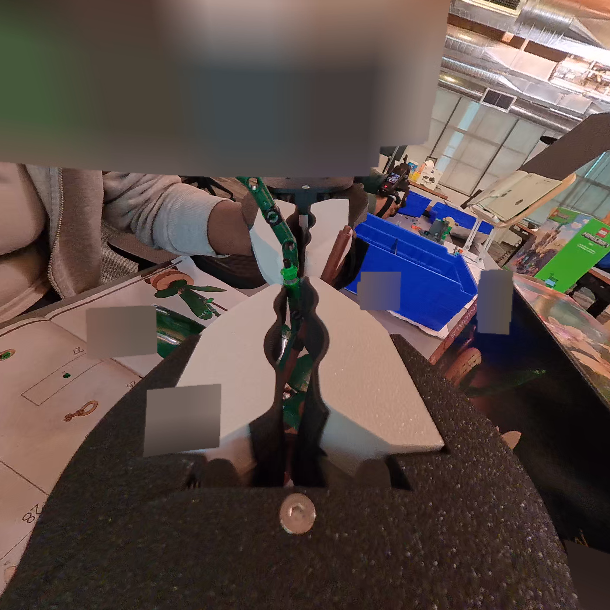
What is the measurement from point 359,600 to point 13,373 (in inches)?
12.01

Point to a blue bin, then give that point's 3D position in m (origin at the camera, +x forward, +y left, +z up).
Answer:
[416, 272], at (0.507, -0.190, 0.055)

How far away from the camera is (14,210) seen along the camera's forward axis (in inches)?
11.23

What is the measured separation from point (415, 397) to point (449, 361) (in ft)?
0.735

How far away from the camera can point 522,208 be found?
0.972 m

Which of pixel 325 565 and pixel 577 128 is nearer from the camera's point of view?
pixel 325 565

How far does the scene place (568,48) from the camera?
3.448 meters

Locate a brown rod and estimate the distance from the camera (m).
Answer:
(336,257), 0.145 m

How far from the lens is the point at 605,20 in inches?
124.47

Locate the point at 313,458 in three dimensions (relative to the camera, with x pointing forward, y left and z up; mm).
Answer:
(99, -3, -52)

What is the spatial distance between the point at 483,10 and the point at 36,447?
17.059 ft

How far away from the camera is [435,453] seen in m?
0.063

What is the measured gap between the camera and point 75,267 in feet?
1.165

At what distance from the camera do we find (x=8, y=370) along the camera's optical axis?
0.231m

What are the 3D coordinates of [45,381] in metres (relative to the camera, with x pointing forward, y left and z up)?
(0.234, 0.208, -0.062)

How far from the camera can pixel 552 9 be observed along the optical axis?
3211 millimetres

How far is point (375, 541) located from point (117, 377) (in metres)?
0.278

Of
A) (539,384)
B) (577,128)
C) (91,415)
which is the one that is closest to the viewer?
(539,384)

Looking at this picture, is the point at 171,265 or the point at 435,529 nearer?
the point at 435,529
